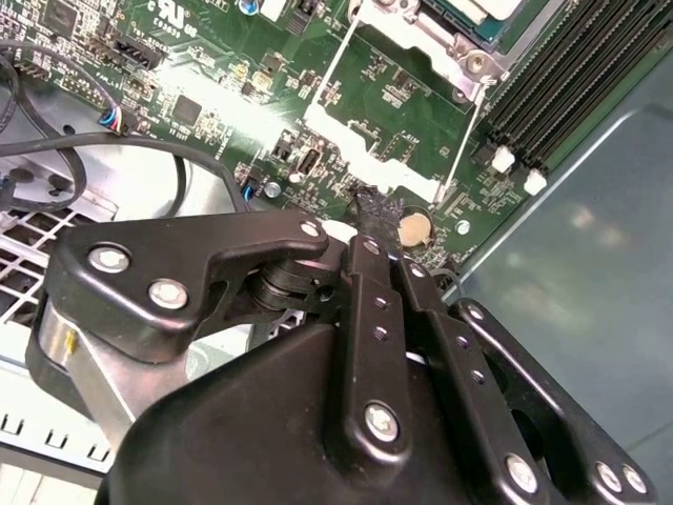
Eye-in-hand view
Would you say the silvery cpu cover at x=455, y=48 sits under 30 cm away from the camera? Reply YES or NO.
YES
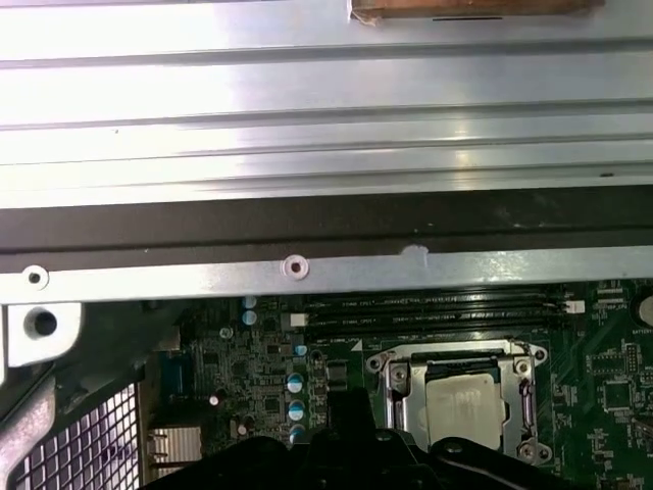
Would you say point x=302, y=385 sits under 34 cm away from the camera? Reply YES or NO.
YES
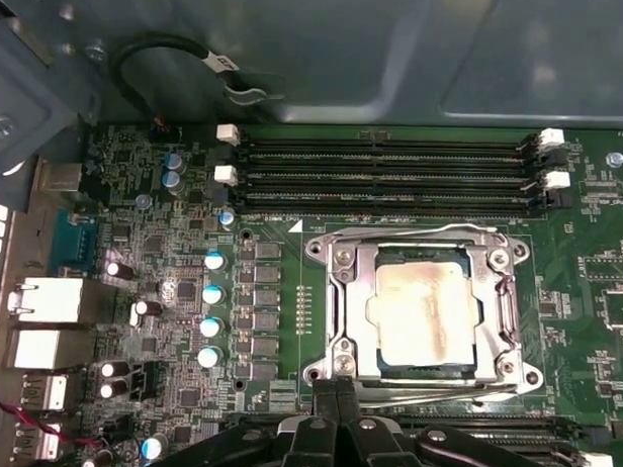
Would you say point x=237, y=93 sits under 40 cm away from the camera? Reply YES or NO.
YES
